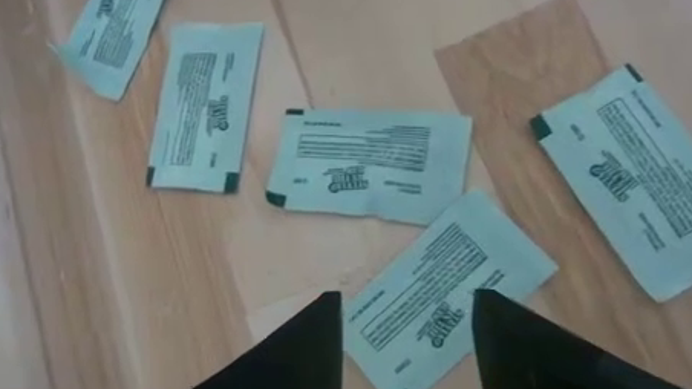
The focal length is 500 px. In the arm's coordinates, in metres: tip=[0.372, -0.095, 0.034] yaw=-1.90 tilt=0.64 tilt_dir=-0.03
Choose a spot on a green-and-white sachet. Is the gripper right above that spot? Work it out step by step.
Green-and-white sachet: pixel (213, 63)
Where the gripper would land: (430, 323)
Gap right in the picture ≈ -0.073 m
Gap up in the picture ≈ 0.093 m
Picture right, in the arm's axes = (cos(yaw), sin(yaw)) = (cos(-1.90), sin(-1.90)) = (-0.323, -0.946)
Picture up, in the arm's axes = (-sin(yaw), cos(yaw)) = (0.946, -0.323)
Move = gap right · picture right + gap up · picture up = -0.073 · (-0.323, -0.946) + 0.093 · (0.946, -0.323) = (0.112, 0.039) m
Goal = tip + move = (0.372, -0.095) + (0.112, 0.039) = (0.484, -0.056) m
Distance to move = √(0.112² + 0.039²) = 0.119 m
Lined up (within 0.02 m)? 0.119 ≥ 0.02, so no
